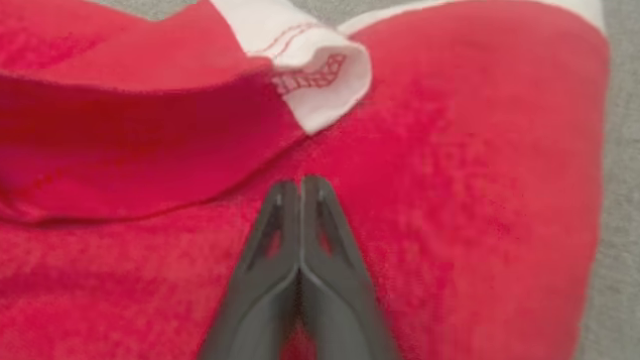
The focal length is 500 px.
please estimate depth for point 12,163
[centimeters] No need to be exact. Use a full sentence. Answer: From the lens, point 12,163 is about 11 cm away.
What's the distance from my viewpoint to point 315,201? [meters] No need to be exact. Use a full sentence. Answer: From the lens, point 315,201 is about 0.10 m away.
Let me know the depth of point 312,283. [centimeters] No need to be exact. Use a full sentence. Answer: The depth of point 312,283 is 8 cm.
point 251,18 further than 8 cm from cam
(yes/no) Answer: Yes.
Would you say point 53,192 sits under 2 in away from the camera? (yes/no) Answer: No.
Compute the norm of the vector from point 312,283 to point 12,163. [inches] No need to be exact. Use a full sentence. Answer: The actual distance between point 312,283 and point 12,163 is close to 3 in.
